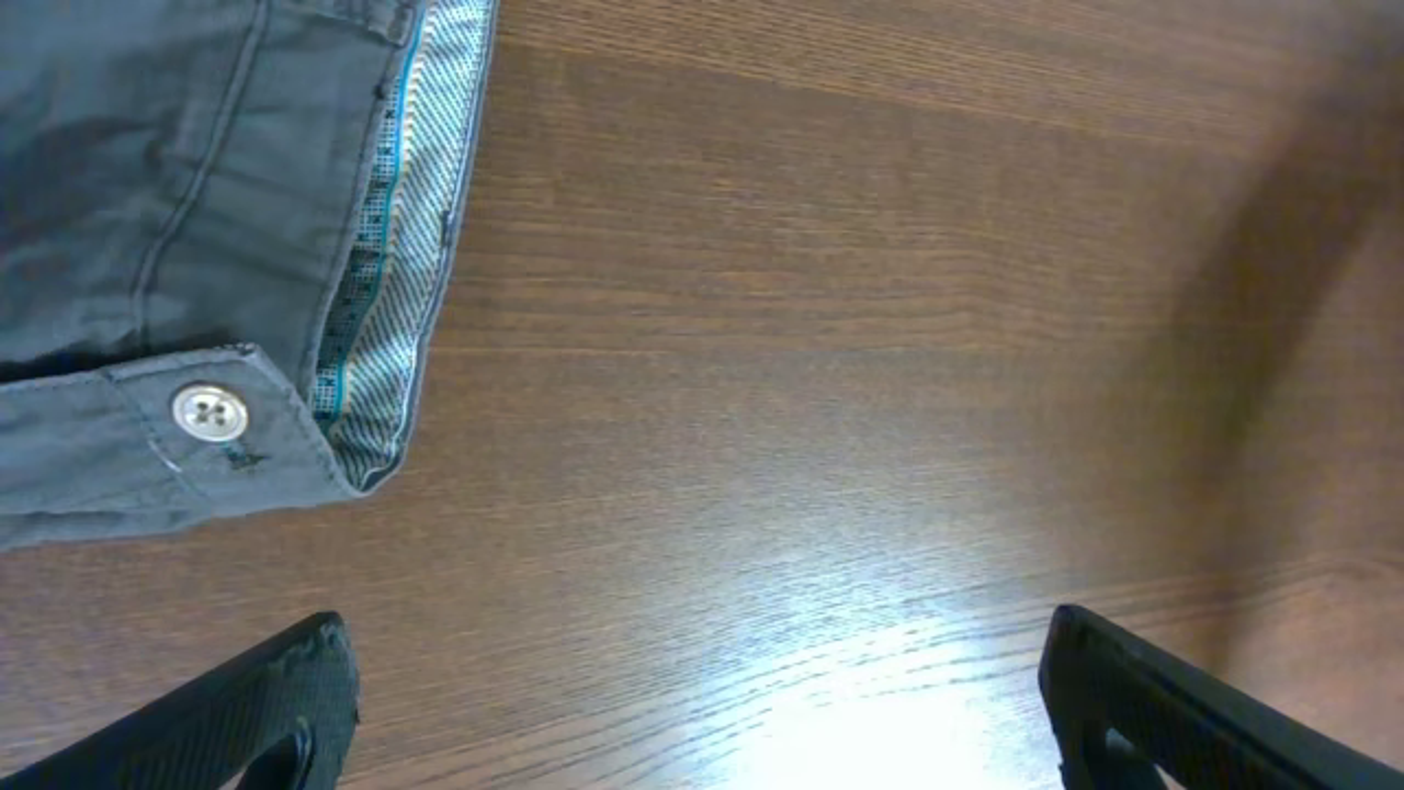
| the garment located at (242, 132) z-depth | 18 cm |
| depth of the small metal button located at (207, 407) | 16 cm |
